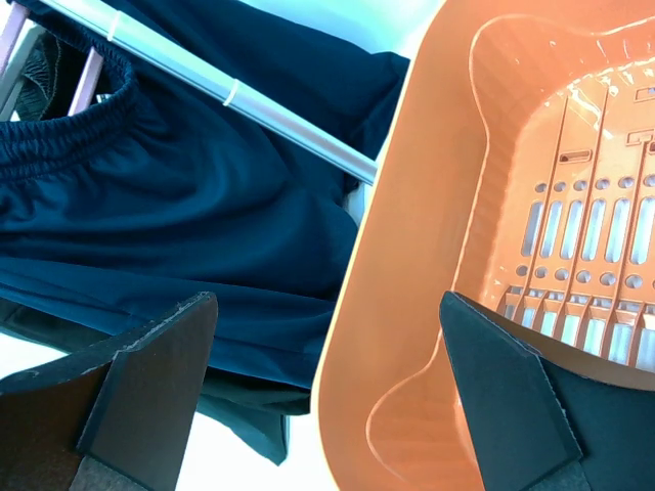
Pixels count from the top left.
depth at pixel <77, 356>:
88 millimeters
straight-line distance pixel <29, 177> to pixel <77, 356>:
281 millimeters
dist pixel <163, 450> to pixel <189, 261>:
283 millimeters
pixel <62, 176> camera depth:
309 millimeters
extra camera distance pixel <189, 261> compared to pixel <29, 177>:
72 millimeters
